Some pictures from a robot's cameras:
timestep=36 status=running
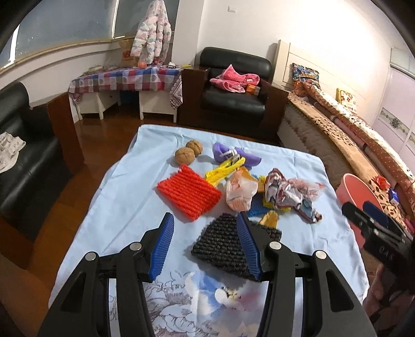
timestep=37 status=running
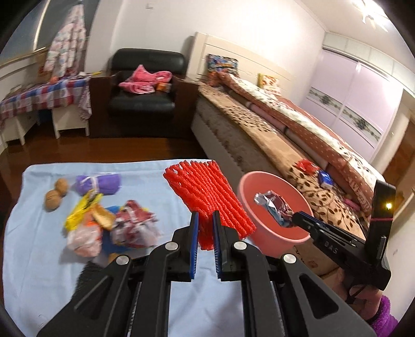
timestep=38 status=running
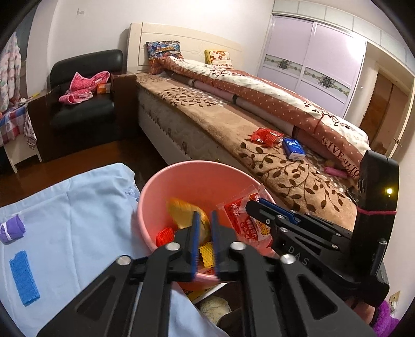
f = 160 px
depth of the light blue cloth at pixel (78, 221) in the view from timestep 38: 195 mm
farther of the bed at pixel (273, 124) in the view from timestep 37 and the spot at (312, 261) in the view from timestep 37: the bed at pixel (273, 124) in the view from timestep 37
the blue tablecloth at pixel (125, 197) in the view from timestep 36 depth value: 234 mm
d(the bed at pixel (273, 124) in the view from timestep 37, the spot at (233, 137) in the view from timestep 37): 297 mm
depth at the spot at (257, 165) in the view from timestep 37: 724 mm
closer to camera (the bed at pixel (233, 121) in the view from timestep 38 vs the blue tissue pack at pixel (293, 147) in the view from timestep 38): the blue tissue pack
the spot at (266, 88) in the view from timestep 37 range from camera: 1852 mm
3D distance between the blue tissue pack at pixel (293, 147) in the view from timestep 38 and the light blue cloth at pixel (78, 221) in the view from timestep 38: 546 mm
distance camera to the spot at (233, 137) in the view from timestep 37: 883 mm
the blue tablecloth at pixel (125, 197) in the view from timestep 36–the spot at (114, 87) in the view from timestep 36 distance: 1497 mm
